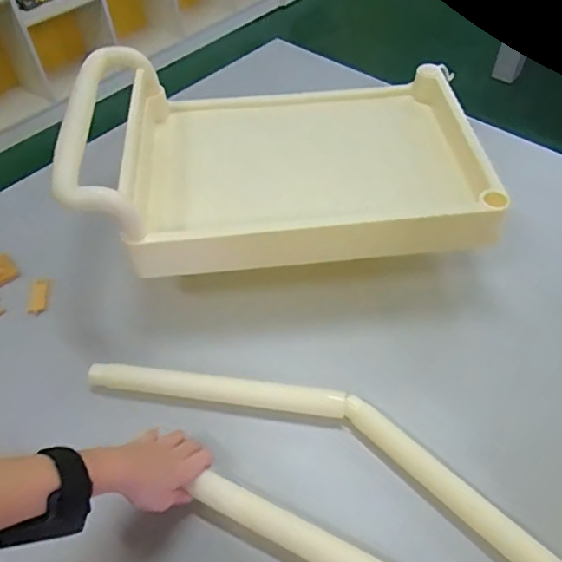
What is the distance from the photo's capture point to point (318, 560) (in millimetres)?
516

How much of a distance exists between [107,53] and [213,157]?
0.663 ft

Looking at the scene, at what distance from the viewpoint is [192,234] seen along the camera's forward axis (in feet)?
2.060

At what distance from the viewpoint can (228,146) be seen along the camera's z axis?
0.815 metres

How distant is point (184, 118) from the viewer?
84.3cm

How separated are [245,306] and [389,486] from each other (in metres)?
0.313

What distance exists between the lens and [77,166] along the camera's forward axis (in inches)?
23.74

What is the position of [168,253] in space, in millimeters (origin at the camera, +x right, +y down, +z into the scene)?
(-134, -33, 617)

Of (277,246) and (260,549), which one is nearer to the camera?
(260,549)

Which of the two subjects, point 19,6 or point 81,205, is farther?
point 19,6

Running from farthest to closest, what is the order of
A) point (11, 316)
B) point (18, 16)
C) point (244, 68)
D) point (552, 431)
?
point (18, 16) → point (244, 68) → point (11, 316) → point (552, 431)

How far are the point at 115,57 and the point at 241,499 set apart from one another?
0.604m

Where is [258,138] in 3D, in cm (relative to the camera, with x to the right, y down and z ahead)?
(-3.6, -22.6, 82.1)

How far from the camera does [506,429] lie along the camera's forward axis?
2.098 ft

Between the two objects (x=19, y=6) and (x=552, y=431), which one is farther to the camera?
(x=19, y=6)

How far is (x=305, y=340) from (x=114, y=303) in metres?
0.274

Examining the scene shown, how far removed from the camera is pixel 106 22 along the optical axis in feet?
7.766

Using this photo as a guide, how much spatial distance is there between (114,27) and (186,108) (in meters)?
1.960

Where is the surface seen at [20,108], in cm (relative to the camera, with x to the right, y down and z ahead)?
(-119.5, -78.9, 237.2)

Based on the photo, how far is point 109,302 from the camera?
719mm

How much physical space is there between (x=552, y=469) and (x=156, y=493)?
441mm

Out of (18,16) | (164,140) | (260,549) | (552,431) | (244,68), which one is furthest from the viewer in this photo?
(18,16)

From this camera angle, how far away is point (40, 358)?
2.290 feet
